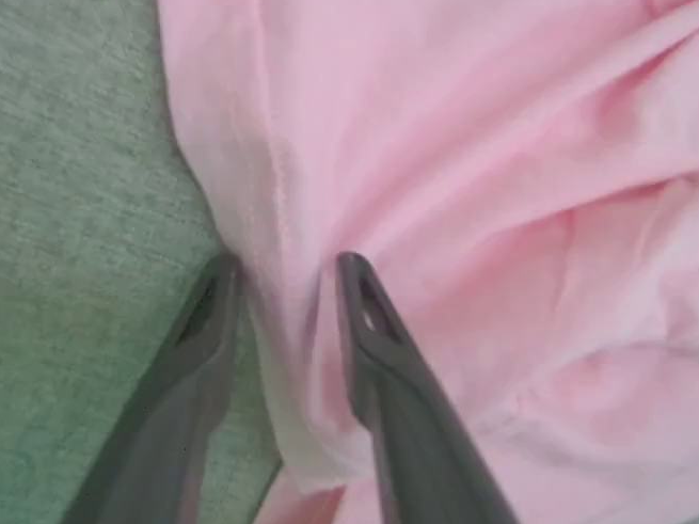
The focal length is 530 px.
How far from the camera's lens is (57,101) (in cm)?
8.6

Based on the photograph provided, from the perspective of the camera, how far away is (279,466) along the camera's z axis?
0.409 ft

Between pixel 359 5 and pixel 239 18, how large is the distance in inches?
1.28

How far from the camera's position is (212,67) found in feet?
0.341

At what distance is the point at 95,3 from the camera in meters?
0.088

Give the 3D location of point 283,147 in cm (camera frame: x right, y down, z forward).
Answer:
(-1.4, -2.4, 11.0)

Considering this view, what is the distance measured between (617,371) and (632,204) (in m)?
0.051

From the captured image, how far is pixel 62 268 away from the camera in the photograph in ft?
0.294

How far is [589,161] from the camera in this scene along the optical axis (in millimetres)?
161

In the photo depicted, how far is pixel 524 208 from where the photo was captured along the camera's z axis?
0.149 meters

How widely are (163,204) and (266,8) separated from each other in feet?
0.155

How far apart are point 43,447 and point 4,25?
3.04 inches

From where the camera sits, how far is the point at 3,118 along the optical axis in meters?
0.081

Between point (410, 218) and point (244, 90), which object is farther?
point (410, 218)

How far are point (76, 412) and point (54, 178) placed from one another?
0.147ft

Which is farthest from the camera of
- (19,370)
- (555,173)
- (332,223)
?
(555,173)

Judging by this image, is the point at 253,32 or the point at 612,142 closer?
the point at 253,32

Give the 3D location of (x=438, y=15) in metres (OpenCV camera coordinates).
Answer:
(0.022, -0.064, 0.137)

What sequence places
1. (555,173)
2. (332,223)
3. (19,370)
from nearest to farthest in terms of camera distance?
(19,370), (332,223), (555,173)

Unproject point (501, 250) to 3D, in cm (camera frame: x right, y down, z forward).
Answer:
(4.0, -0.3, 15.0)

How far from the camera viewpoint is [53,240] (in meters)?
0.088

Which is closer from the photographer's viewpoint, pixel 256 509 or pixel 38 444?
pixel 38 444

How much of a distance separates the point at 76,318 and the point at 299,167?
0.178 feet
